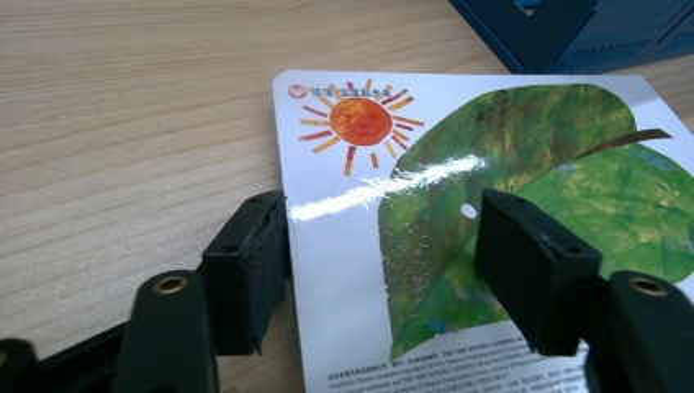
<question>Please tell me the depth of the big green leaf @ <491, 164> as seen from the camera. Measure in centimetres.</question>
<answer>12.3 centimetres</answer>
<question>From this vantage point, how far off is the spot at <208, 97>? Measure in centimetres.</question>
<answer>13.4 centimetres</answer>
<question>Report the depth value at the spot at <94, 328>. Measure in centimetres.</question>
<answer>8.8 centimetres</answer>
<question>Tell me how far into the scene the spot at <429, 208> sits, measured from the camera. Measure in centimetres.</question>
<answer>10.3 centimetres</answer>
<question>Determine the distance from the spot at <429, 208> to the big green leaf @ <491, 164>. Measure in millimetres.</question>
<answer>37 millimetres</answer>
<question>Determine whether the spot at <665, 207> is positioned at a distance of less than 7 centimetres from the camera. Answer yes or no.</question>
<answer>no</answer>
